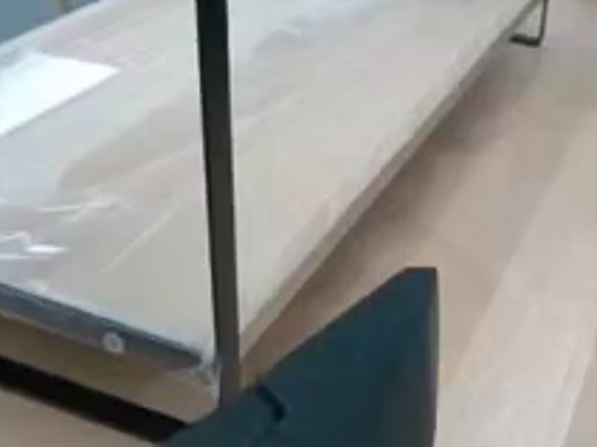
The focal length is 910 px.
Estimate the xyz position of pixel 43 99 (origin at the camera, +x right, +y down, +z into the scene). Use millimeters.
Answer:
(-105, -54, 420)

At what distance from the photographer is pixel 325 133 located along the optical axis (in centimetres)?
40.6

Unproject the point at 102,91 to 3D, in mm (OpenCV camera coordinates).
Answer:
(-84, -59, 430)

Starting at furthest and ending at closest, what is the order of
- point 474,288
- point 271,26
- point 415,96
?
point 271,26 > point 415,96 > point 474,288

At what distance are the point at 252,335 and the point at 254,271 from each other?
0.080ft

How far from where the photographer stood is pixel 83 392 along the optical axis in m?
0.341

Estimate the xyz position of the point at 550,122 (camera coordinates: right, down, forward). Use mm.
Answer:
(146, -59, 515)

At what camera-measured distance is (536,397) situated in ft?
1.099

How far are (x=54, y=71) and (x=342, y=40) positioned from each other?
0.460 feet

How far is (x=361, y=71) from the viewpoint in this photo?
45.9 cm

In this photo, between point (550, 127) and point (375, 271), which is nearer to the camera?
point (375, 271)

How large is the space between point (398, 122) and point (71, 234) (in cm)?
15.0

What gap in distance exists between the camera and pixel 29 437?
1.067ft

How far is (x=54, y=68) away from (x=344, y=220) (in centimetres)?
16.6

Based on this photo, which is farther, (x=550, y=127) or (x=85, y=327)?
(x=550, y=127)

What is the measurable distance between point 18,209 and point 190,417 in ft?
0.320

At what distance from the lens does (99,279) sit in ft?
1.052

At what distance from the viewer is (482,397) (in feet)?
1.102

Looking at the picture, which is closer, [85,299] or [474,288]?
[85,299]

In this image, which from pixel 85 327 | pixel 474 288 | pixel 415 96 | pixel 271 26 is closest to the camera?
pixel 85 327

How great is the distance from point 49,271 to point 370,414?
26.7 centimetres

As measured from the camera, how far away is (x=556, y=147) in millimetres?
492

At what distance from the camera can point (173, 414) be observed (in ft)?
1.087
